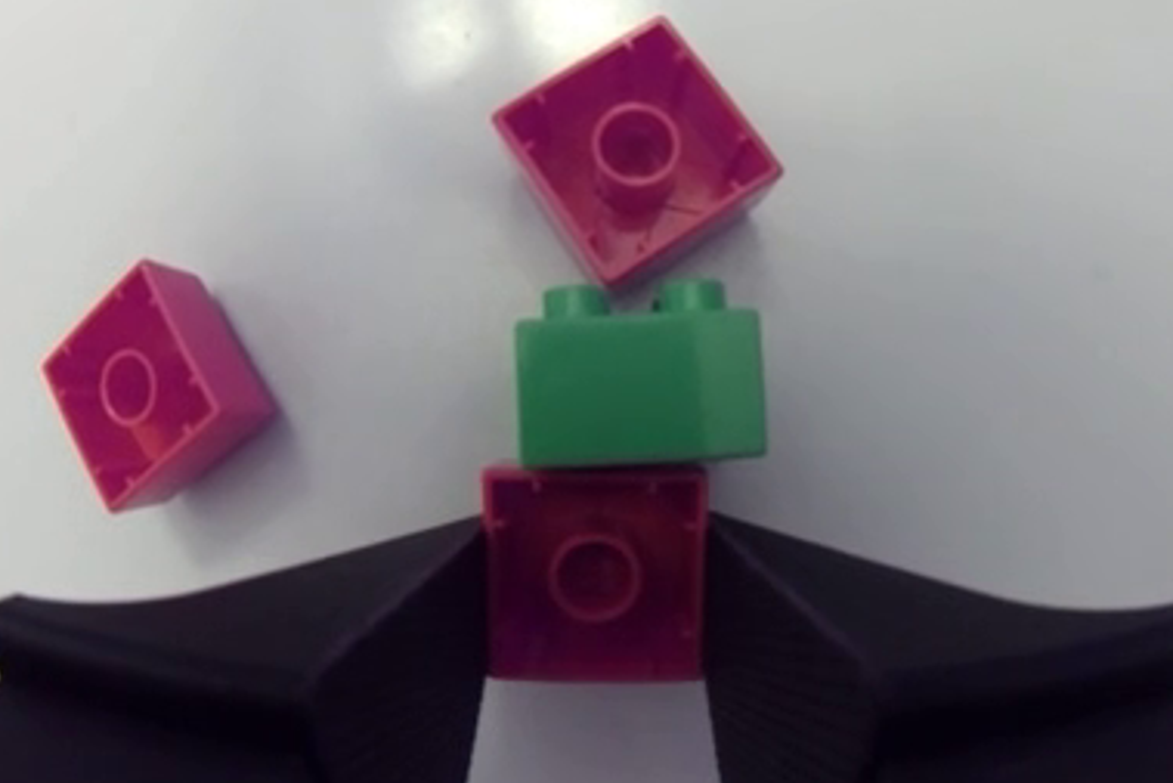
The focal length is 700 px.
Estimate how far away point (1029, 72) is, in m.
0.121
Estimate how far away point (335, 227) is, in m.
0.123
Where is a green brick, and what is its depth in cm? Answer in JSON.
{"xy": [639, 382], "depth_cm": 8.8}
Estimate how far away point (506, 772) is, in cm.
11.5
